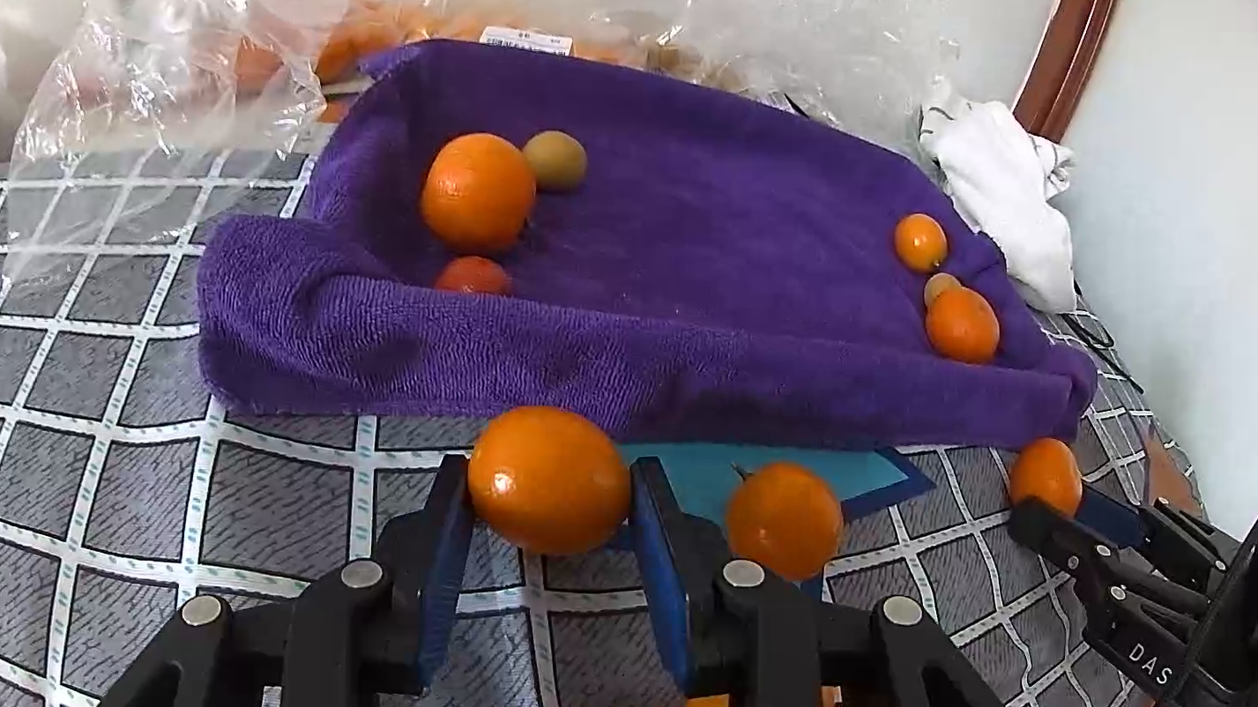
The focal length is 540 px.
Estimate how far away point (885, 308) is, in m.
0.223
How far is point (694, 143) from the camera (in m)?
0.291
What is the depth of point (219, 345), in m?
0.123
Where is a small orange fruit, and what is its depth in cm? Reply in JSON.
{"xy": [781, 515], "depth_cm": 12.2}
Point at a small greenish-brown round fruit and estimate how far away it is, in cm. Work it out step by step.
Pixel: (556, 157)
Edges: (544, 131), (572, 190)
Size in the image = sqrt((572 - 544)**2 + (190 - 131)**2) = 65 px
True size ~ 2.8 cm
Distance = focal length * true size / size in the image = 540 * 2.8 / 65 = 23.3 cm
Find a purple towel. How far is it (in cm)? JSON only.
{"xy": [718, 288], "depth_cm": 20.7}
